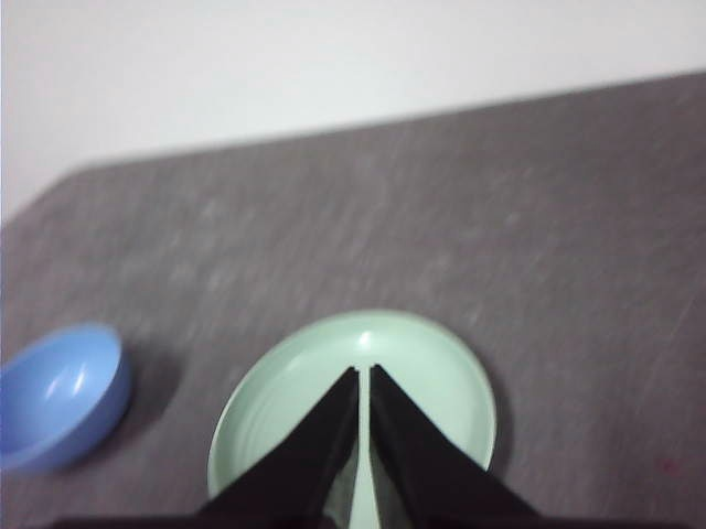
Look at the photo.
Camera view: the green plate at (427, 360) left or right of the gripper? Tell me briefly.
Right for the green plate.
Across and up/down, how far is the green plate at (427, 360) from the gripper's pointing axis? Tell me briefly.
Shift 5.1 centimeters to the right and 14.0 centimeters down.
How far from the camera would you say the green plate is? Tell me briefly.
38.8 centimeters or so.
